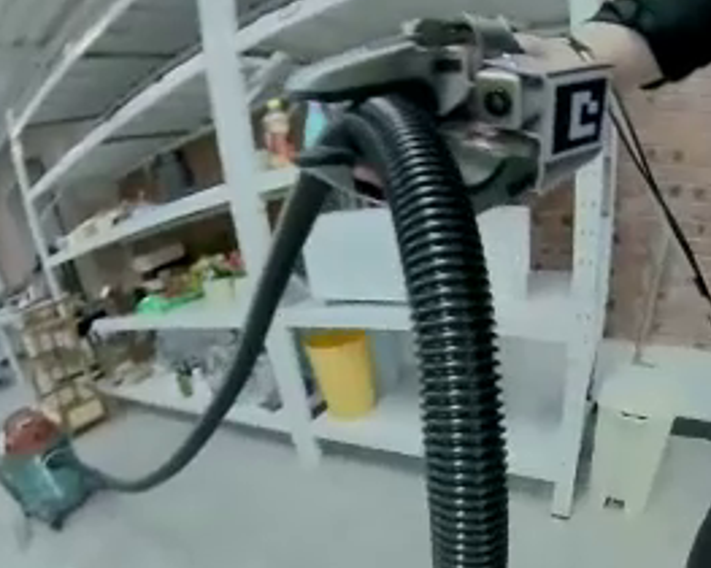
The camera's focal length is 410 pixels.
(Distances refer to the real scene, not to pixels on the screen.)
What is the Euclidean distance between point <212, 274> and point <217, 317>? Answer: 0.36 meters
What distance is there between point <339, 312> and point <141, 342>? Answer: 1.98 meters
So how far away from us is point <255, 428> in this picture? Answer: 1.92 meters
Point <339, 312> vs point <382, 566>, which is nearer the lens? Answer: point <382, 566>
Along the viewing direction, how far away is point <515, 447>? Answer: 1.13 meters
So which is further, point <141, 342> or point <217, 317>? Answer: point <141, 342>
